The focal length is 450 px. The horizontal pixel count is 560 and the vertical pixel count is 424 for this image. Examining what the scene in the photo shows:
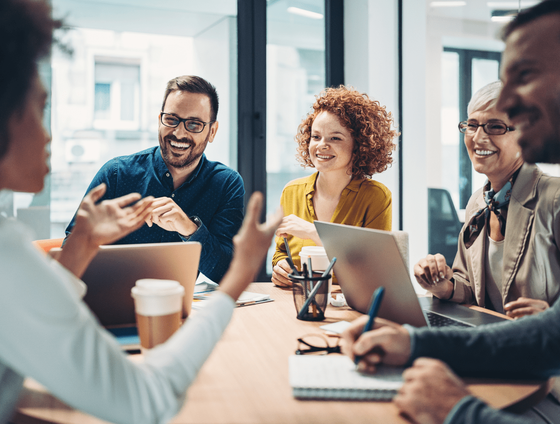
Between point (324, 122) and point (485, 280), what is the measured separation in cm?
109

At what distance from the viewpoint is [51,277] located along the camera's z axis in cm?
64

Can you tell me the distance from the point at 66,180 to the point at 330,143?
1757 millimetres

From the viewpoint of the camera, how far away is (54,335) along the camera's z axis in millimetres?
635

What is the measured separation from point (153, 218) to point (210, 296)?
0.41m

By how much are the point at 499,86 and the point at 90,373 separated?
167 centimetres

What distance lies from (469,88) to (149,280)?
9.77ft

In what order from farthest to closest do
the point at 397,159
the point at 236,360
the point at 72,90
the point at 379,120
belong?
the point at 397,159
the point at 72,90
the point at 379,120
the point at 236,360

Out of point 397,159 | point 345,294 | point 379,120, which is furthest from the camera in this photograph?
point 397,159

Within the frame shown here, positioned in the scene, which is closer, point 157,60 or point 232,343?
point 232,343

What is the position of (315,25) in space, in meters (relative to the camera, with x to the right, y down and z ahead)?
(0.28, -1.46, 3.52)

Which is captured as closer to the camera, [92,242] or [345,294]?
[92,242]

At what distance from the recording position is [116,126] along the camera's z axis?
3002 mm

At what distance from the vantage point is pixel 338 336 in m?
1.17

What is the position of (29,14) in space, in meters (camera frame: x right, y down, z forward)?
(-0.39, -0.31, 0.71)

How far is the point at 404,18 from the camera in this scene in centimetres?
338

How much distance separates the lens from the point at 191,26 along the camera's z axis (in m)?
3.16

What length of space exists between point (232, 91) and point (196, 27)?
0.50m

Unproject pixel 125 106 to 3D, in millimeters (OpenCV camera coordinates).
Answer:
(-1036, -709, 3018)

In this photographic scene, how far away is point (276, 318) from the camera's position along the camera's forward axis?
1.38 metres

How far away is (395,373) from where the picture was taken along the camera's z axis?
0.90m

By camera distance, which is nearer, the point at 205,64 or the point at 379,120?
the point at 379,120

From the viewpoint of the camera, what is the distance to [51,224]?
9.46 feet
